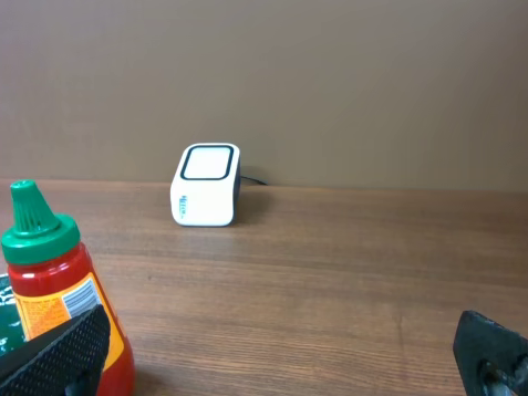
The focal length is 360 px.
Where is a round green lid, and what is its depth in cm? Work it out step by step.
Position in the image: (43, 235)
Opposite edges: (40, 191), (40, 261)
Span in the image = 261 - 191 = 70 px
Real span ~ 4.2 cm
Distance = focal length * real span / span in the image = 360 * 4.2 / 70 = 21.6 cm
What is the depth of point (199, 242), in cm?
48.0
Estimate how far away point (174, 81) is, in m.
0.587
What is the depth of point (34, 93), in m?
0.624
